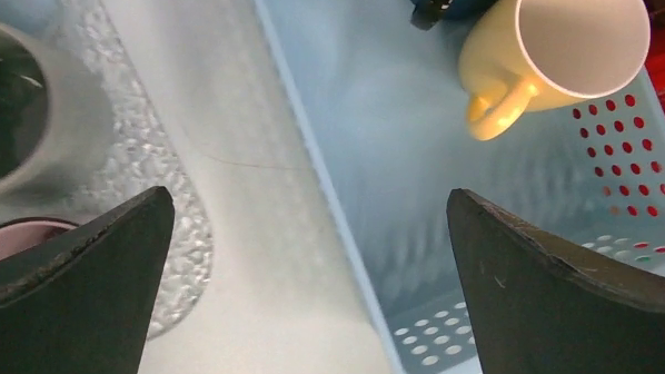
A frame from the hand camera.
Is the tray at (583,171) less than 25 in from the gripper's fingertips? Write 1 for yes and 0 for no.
1
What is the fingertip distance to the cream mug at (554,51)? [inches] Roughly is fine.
9 in
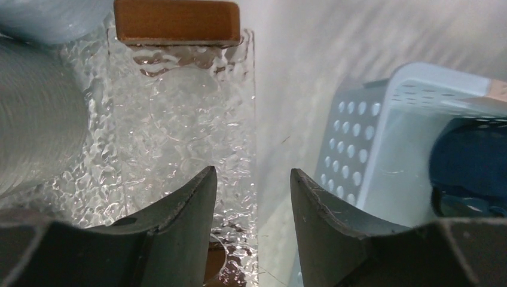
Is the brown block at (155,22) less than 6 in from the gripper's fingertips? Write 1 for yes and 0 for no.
1
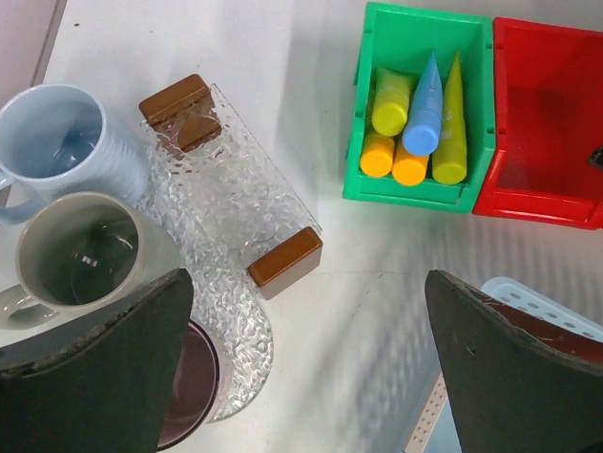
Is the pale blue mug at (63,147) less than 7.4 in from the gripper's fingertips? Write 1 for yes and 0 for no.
0
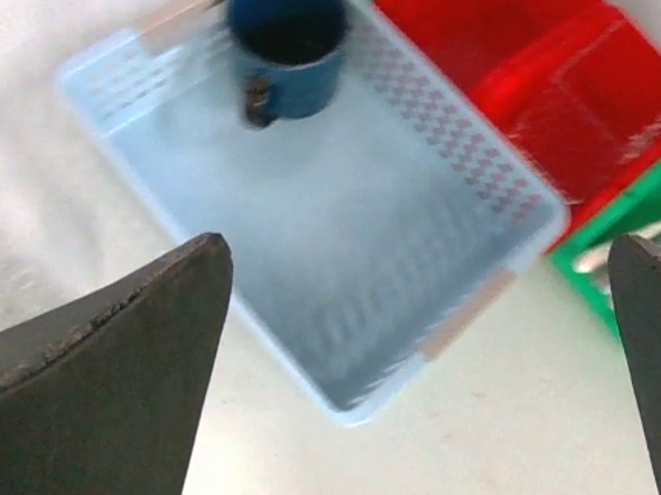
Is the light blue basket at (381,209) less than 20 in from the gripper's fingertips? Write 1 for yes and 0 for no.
1
